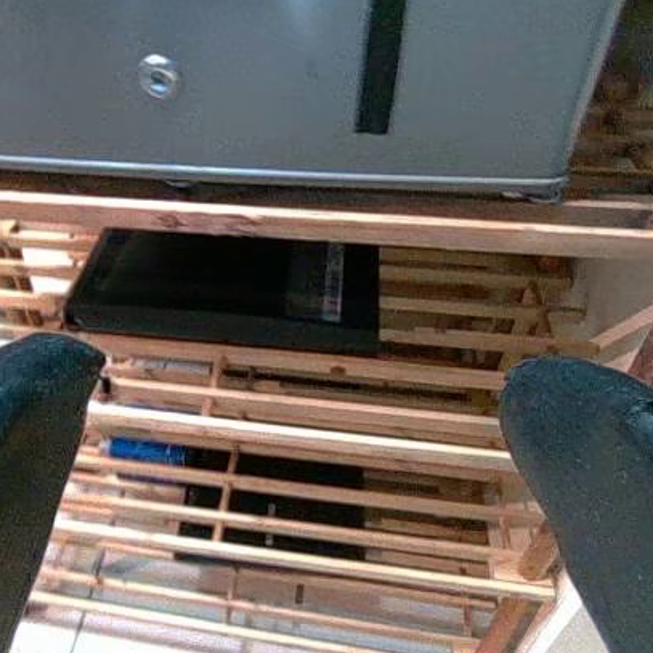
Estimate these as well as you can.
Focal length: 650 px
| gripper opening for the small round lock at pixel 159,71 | 20 millimetres. |
